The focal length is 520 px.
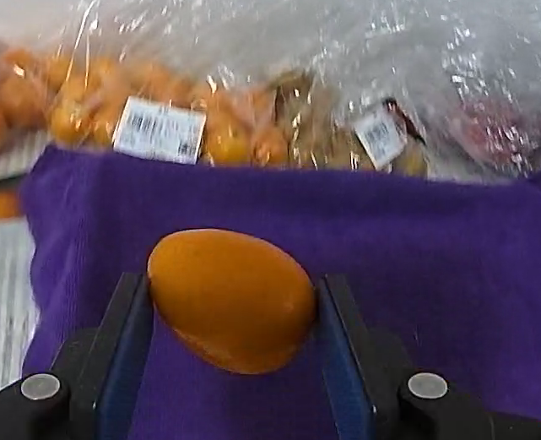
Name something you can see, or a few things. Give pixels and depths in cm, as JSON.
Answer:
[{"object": "fruit bags", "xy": [325, 41], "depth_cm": 37.5}, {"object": "smooth orange mango", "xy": [231, 300], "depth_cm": 11.1}, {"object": "purple towel", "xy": [409, 245], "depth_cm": 34.1}]

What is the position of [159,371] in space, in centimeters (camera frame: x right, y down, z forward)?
(-5.4, 7.6, 24.6)

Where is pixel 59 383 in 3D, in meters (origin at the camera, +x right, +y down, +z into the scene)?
(-0.034, 0.028, 0.079)

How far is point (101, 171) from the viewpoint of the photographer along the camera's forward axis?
28.2 cm

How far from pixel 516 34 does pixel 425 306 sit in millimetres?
218

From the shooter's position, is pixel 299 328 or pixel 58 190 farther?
pixel 58 190

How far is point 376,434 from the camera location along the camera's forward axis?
0.253ft

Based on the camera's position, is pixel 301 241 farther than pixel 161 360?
Yes

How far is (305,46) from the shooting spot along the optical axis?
37.4cm

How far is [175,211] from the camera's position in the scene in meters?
0.301

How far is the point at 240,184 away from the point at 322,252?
6.6 centimetres

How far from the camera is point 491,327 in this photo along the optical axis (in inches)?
12.20

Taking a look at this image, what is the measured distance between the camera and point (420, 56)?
1.244 feet

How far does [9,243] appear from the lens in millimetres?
275

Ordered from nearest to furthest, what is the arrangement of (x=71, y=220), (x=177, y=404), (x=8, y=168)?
(x=177, y=404) → (x=71, y=220) → (x=8, y=168)

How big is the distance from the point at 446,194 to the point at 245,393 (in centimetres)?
19.4

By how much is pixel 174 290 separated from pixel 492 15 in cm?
34.5

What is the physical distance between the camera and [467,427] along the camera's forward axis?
0.238 feet
